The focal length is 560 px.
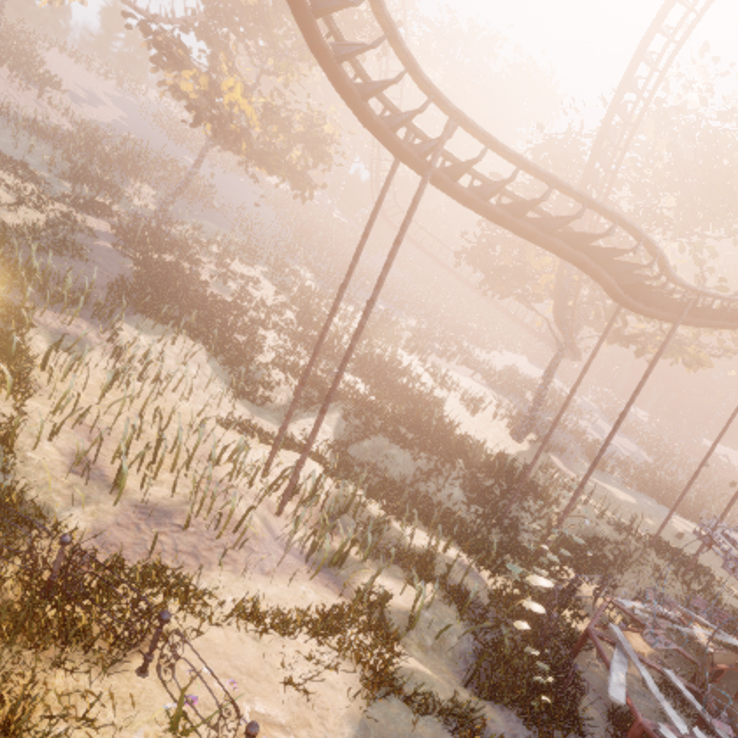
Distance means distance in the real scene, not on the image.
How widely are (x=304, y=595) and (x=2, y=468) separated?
242 inches

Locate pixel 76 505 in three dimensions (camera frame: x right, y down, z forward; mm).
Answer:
(-5500, 2591, 10043)

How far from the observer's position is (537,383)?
2048 inches

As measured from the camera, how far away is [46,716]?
6028mm

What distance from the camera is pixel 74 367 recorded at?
16079 mm

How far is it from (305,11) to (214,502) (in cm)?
967

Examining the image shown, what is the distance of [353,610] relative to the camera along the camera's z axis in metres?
10.6

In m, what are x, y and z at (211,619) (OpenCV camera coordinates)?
(-2.63, 4.19, 8.82)

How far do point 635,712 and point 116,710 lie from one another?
9434mm

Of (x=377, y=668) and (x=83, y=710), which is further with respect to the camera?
(x=377, y=668)

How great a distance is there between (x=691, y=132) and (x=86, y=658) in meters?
32.0

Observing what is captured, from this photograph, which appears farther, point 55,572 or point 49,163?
point 49,163

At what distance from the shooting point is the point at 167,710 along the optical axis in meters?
6.44

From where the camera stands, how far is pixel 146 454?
12834mm

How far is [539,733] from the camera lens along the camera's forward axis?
9.72m

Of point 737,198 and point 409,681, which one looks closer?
point 409,681

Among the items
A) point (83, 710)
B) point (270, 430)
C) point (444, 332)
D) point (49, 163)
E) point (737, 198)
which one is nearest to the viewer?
point (83, 710)

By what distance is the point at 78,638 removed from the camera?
7096 millimetres

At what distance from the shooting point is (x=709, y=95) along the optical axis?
31.7 m

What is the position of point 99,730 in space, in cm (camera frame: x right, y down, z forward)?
(-328, 438, 621)

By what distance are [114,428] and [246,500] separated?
3718mm

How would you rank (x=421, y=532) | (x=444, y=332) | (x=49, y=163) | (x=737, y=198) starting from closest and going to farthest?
(x=421, y=532)
(x=737, y=198)
(x=49, y=163)
(x=444, y=332)

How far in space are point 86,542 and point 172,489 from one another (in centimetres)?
229
